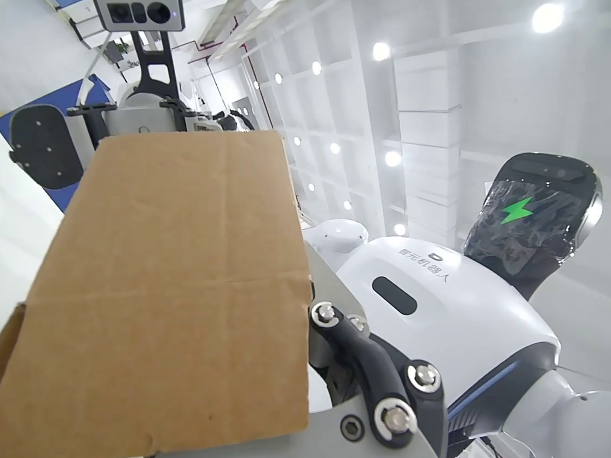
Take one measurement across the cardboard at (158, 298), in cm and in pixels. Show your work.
Actual span ~ 7.0 cm
Opposite edges: (26, 301), (310, 295)
Span in the image = sqrt((310 - 26)**2 + (301 - 295)**2) = 284 px
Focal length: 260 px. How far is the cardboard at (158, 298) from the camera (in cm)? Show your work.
Distance from the camera = focal length * actual span / span in the image = 260 * 7.0 / 284 = 6.4 cm
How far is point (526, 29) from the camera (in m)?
3.479
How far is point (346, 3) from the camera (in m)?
5.183
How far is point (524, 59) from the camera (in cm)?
370.5
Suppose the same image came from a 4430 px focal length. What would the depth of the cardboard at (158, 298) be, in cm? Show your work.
Distance from the camera = focal length * actual span / span in the image = 4430 * 7.0 / 284 = 109.2 cm
